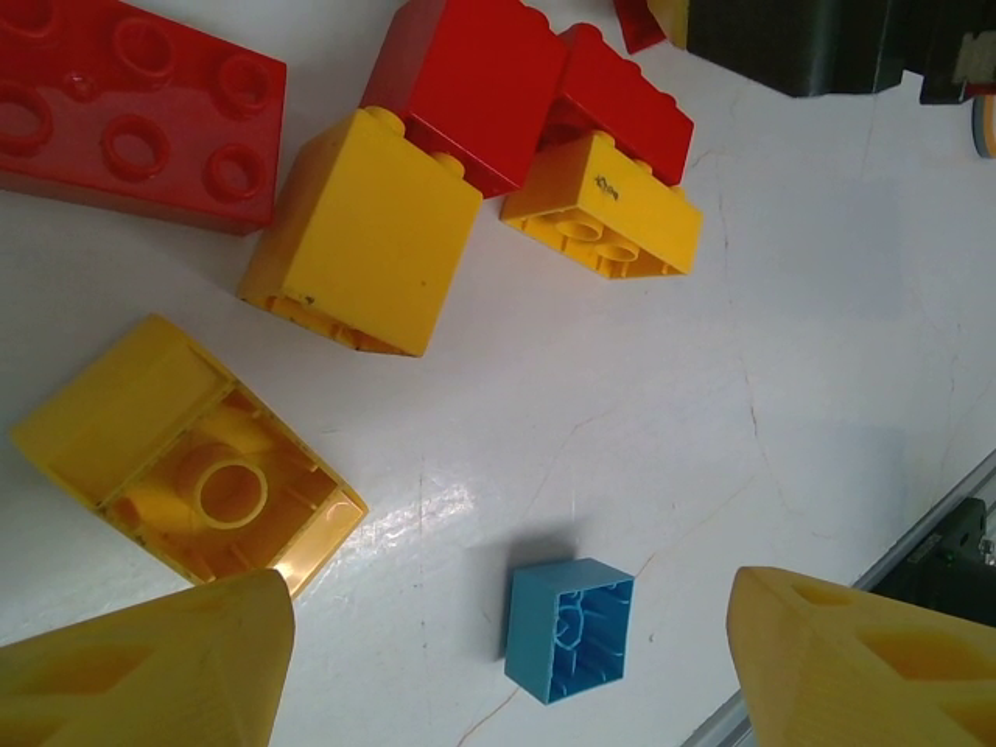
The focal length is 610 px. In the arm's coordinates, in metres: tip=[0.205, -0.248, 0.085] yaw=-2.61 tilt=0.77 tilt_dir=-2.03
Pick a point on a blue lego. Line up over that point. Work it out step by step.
Blue lego: at (557, 598)
Where the gripper would land: (361, 524)
Offset right in the picture ≈ 0.054 m
Offset up in the picture ≈ -0.030 m
Picture right, in the arm's axes = (cos(yaw), sin(yaw)) = (cos(-2.61), sin(-2.61)) = (-0.862, -0.507)
Picture up, in the arm's axes = (-sin(yaw), cos(yaw)) = (0.507, -0.862)
Move = offset right × picture right + offset up × picture up = 0.054 × (-0.862, -0.507) + (-0.030) × (0.507, -0.862) = (-0.062, -0.002) m
New position = tip + move = (0.205, -0.248) + (-0.062, -0.002) = (0.143, -0.250) m
Distance to move = √((-0.062)² + (-0.002)²) = 0.062 m
Lined up already (within 0.02 m)? 0.062 ≥ 0.02, so no
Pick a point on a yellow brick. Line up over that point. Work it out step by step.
Yellow brick: at (593, 203)
Where the gripper would land: (361, 524)
Offset right in the picture ≈ 0.056 m
Offset up in the picture ≈ 0.074 m
Picture right, in the arm's axes = (cos(yaw), sin(yaw)) = (cos(-2.61), sin(-2.61)) = (-0.862, -0.507)
Picture up, in the arm's axes = (-sin(yaw), cos(yaw)) = (0.507, -0.862)
Move = offset right × picture right + offset up × picture up = 0.056 × (-0.862, -0.507) + 0.074 × (0.507, -0.862) = (-0.011, -0.092) m
New position = tip + move = (0.205, -0.248) + (-0.011, -0.092) = (0.194, -0.340) m
Distance to move = √((-0.011)² + (-0.092)²) = 0.093 m
Lined up already (within 0.02 m)? 0.093 ≥ 0.02, so no
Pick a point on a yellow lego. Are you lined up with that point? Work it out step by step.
Yellow lego: at (161, 442)
Where the gripper would land: (361, 524)
Offset right in the picture ≈ -0.039 m
Offset up in the picture ≈ 0.023 m
Picture right, in the arm's axes = (cos(yaw), sin(yaw)) = (cos(-2.61), sin(-2.61)) = (-0.862, -0.507)
Picture up, in the arm's axes = (-sin(yaw), cos(yaw)) = (0.507, -0.862)
Move = offset right × picture right + offset up × picture up = -0.039 × (-0.862, -0.507) + 0.023 × (0.507, -0.862) = (0.045, 0.000) m
New position = tip + move = (0.205, -0.248) + (0.045, 0.000) = (0.250, -0.248) m
Distance to move = √(0.045² + 0.000²) = 0.045 m
Lined up (within 0.02 m)? 0.045 ≥ 0.02, so no
